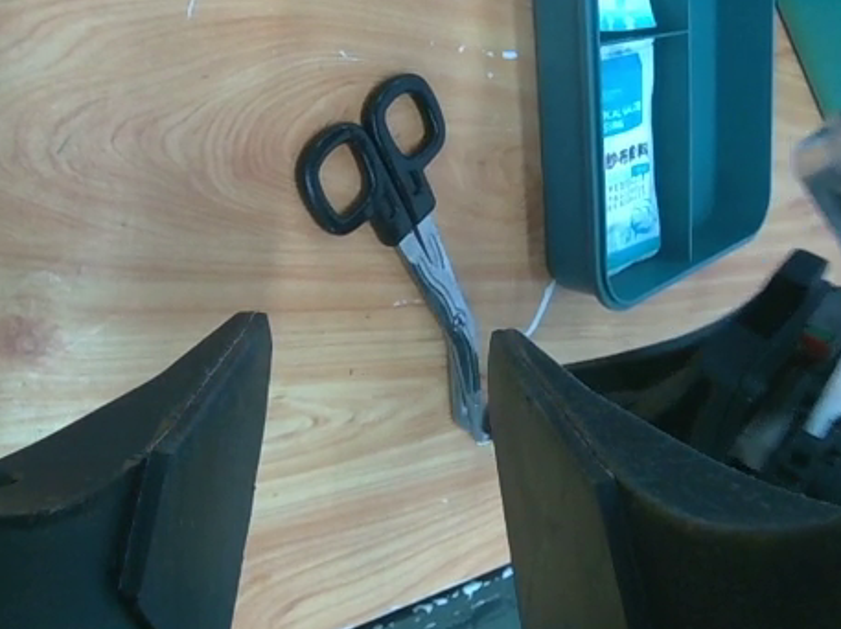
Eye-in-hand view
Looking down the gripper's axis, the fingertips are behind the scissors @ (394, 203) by 96 millimetres.
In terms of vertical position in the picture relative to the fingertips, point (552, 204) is further up.
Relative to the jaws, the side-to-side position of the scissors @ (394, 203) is 4 millimetres right.
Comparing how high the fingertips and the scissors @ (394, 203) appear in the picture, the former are lower.
